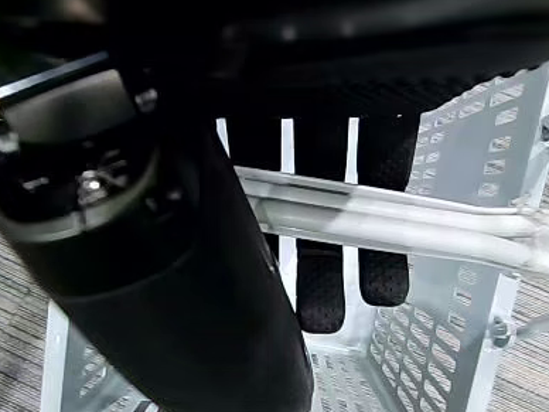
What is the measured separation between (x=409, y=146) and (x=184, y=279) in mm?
84

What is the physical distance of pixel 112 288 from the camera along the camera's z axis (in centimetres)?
6.3

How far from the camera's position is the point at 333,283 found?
130 millimetres

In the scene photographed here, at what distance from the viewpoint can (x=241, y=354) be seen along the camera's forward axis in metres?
0.079

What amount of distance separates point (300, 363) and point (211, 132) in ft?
0.186

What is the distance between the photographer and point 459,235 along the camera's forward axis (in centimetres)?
10.4

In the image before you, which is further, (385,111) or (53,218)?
(385,111)

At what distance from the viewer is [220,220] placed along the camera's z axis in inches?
2.71

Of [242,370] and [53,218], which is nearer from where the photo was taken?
[53,218]

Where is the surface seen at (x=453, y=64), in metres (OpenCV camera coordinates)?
(0.027, -0.021, 0.067)

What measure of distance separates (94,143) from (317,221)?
0.184ft

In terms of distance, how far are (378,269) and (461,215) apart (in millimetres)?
35

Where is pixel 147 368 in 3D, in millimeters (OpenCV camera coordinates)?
(-23, 30, 76)

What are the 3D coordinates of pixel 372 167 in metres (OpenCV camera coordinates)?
(0.029, -0.011, 0.128)

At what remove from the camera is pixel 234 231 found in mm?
72

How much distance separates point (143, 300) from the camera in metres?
0.065

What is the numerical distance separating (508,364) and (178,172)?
65.6cm

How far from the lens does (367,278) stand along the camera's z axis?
0.136 m

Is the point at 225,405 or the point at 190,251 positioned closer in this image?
the point at 190,251

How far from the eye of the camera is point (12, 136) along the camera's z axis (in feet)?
0.214
